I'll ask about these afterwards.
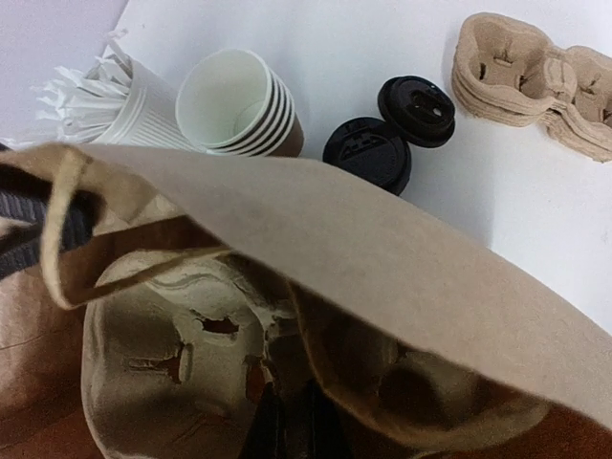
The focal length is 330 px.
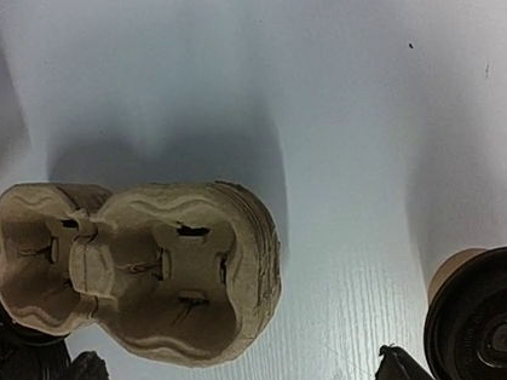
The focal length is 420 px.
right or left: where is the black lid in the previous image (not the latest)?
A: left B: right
B

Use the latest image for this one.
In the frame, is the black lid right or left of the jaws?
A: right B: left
A

